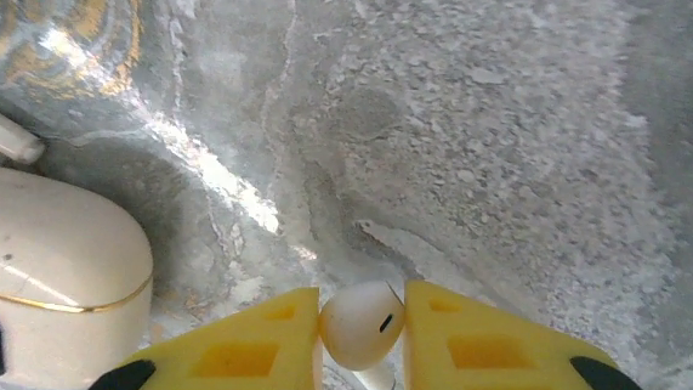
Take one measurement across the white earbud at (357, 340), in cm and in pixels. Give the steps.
Physical size ≈ 1.3 cm
Edge pixels: (323, 340), (396, 340)
Apparent size = 396 - 323 = 73 px
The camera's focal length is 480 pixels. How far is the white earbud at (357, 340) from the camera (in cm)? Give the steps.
Depth = focal length · physical size / apparent size = 480 · 1.3 / 73 = 8.5 cm
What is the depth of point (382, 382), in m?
0.101
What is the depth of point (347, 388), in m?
0.118
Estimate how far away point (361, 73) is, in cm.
9.0
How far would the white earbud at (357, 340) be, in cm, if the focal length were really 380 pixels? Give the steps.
Depth = focal length · physical size / apparent size = 380 · 1.3 / 73 = 6.8 cm
